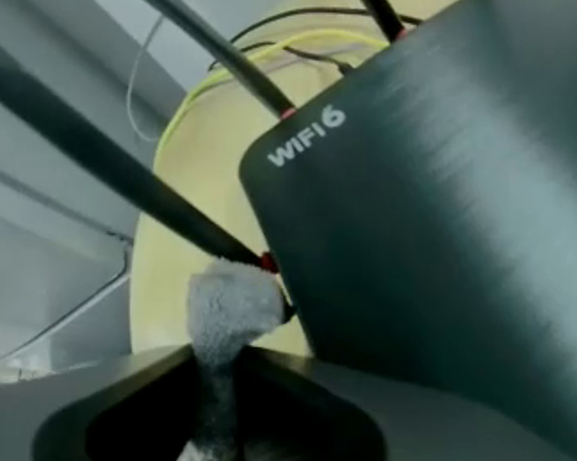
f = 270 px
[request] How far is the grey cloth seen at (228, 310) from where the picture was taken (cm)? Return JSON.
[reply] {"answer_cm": 10.1}
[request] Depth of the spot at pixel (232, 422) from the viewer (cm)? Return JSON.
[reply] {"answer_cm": 10.1}
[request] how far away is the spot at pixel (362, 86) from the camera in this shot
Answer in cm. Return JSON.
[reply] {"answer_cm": 12.0}
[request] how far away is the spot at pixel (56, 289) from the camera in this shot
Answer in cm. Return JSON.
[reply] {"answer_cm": 22.5}
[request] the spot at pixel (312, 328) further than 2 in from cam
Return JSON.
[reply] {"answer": true}
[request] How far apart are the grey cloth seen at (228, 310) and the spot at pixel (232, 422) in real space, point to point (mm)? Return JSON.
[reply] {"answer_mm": 51}
